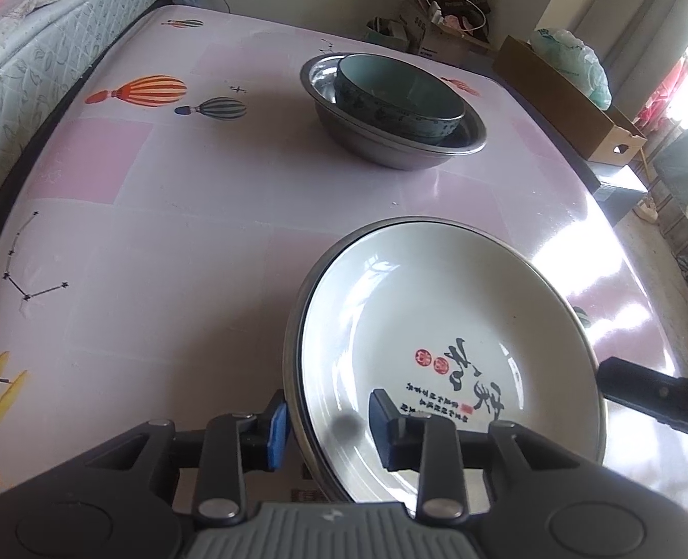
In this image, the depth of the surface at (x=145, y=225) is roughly 21 centimetres.
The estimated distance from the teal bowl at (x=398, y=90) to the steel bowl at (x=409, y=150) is 11 centimetres.
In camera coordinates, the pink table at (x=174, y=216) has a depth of 22 centimetres.
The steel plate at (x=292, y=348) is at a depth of 14 centimetres.
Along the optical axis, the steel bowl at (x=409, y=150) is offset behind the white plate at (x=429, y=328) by 7 centimetres.
